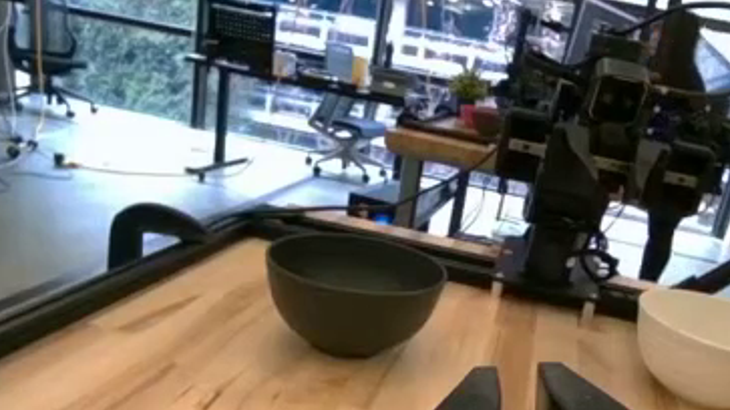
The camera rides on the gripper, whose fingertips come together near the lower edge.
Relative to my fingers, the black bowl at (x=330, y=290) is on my left.
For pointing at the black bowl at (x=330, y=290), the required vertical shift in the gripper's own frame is down.
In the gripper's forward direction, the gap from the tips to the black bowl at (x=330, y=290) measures 35.2cm.
